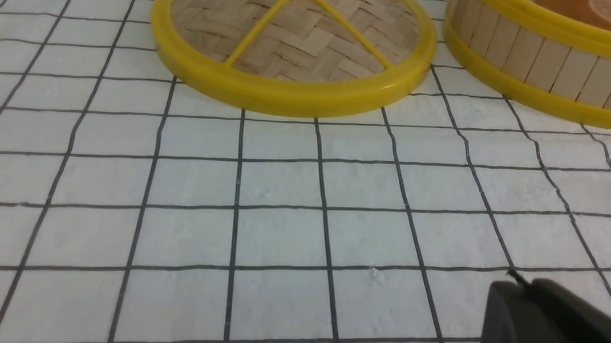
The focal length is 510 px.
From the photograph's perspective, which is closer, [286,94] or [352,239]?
[352,239]

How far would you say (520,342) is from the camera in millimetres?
88

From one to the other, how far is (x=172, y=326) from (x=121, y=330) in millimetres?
21

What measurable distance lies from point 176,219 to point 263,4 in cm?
19.8

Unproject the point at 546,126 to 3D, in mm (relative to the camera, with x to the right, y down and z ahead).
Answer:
(172, -32, 366)

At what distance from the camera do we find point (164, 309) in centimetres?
23.3

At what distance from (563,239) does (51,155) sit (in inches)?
11.63

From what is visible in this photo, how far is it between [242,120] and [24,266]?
0.155m

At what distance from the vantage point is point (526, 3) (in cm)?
34.9

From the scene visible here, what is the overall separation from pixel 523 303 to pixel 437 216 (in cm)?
19.3

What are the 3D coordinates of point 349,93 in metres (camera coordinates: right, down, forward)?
(0.030, -0.053, 0.349)

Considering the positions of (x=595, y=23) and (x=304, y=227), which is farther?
(x=595, y=23)

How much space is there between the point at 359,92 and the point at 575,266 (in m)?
0.170

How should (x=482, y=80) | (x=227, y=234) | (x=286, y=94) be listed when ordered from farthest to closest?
(x=482, y=80), (x=286, y=94), (x=227, y=234)

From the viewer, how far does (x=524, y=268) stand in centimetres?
26.7

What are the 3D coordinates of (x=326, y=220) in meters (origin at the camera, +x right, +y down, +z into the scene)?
(0.011, 0.027, 0.281)

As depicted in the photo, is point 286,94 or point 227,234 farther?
point 286,94

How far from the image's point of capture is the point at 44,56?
1.255 ft

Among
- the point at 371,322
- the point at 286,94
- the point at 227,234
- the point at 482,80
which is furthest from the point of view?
the point at 482,80

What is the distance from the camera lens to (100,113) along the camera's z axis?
338 millimetres

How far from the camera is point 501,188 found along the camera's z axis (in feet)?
1.027

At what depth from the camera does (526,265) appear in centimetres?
26.8

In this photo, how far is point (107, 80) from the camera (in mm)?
365
